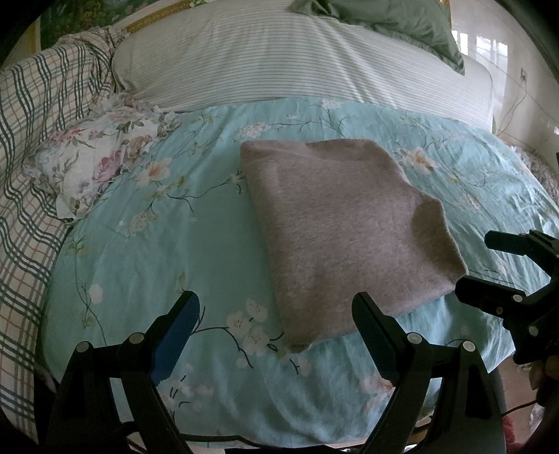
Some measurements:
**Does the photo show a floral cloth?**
yes

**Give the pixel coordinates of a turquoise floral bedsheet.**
[146, 251]

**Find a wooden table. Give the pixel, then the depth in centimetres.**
not in this picture

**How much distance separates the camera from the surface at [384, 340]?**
approx. 7.3 cm

